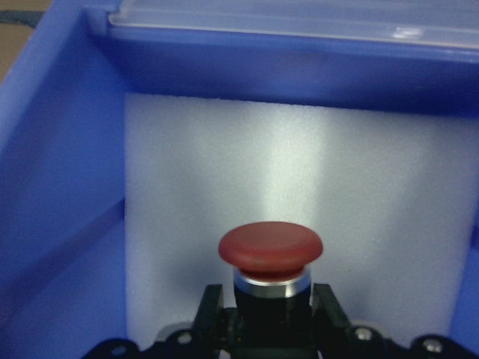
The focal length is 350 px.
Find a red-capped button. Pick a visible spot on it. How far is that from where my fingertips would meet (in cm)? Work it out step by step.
Where the fingertips would meet: pixel (266, 304), depth ≈ 16.0 cm
Red-capped button: pixel (266, 250), depth ≈ 13.3 cm
Ahead = object depth - fingertip depth = 13.3 - 16.0 = -2.7 cm
Right of the fingertips ≈ -0.2 cm
Down from the fingertips ≈ -3.1 cm
Total distance = √(ahead² + right² + down²) = √((-2.7)² + (-0.2)² + (-3.1)²) = 4.1 cm
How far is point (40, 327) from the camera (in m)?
0.12
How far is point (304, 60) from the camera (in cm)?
13.3
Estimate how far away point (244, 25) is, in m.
0.12
